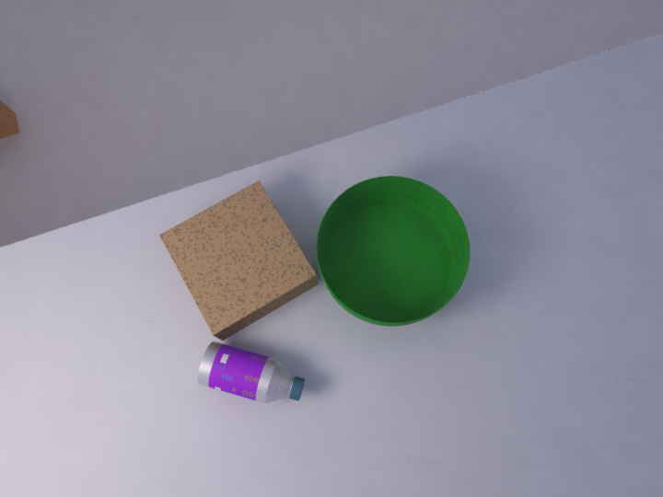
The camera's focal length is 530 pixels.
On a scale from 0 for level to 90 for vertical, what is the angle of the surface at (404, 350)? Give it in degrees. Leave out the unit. 0
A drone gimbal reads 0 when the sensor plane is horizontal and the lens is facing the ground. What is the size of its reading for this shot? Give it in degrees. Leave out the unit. 16
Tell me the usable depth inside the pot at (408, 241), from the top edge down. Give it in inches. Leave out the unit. 3
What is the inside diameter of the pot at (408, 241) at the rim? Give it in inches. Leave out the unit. 8
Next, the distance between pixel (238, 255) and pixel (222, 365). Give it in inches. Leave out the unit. 6
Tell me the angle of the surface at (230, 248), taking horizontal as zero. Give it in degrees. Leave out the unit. 0
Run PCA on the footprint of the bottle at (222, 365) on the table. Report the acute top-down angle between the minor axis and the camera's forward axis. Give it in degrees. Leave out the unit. 15
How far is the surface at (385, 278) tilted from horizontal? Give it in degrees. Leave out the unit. 0
